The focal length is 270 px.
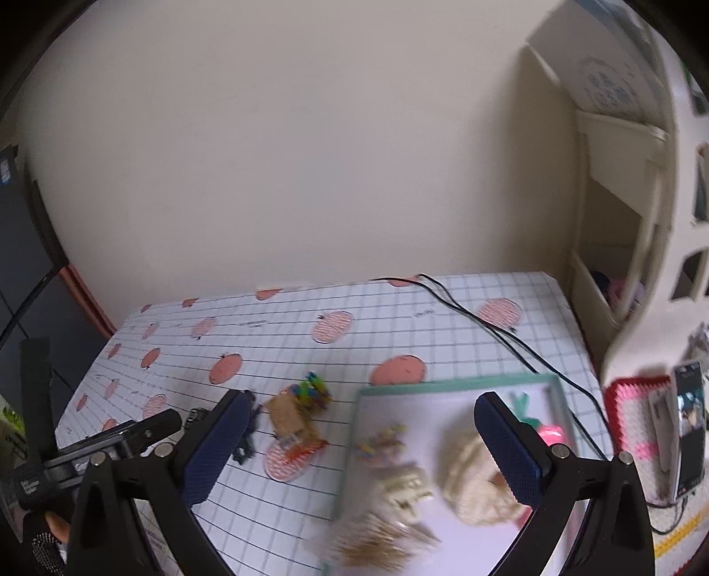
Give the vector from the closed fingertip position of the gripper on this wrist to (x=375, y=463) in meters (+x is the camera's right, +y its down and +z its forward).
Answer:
(0.014, 0.105, 0.099)

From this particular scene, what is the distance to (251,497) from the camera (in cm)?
24.3

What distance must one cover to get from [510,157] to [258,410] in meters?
0.549

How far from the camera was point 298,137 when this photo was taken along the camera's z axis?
1.326ft

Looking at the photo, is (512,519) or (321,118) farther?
(321,118)

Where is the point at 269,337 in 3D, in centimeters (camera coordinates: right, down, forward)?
(-15.5, 4.3, 45.0)

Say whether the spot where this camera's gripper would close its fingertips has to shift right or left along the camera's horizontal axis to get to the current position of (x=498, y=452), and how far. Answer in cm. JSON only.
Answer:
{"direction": "right", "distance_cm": 4.8}

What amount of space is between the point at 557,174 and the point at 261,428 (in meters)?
0.609

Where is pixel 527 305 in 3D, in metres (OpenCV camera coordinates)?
(0.252, -0.011, 0.354)

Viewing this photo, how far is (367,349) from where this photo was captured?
376 millimetres

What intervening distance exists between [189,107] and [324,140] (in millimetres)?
336

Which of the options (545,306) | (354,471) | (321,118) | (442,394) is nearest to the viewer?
(354,471)

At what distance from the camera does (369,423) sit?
0.943 ft

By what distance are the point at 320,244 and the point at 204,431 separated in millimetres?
511

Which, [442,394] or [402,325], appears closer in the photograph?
[442,394]

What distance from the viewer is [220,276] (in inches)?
26.78

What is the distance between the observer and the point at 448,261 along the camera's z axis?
1.673 feet

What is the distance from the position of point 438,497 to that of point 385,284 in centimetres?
35.1

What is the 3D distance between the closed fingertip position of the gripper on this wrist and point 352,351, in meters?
0.253

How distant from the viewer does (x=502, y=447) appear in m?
0.076

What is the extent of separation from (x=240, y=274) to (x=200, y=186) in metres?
0.255

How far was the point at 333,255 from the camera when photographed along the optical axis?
1.840ft

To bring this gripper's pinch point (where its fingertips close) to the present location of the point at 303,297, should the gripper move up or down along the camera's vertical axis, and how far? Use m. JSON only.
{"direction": "up", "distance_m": 0.064}

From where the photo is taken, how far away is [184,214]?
1.842ft

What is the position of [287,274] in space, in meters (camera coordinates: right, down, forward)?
(-0.169, -0.091, 0.622)

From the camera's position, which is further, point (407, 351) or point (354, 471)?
point (407, 351)

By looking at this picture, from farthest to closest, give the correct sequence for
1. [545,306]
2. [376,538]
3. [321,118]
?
[321,118] > [545,306] > [376,538]
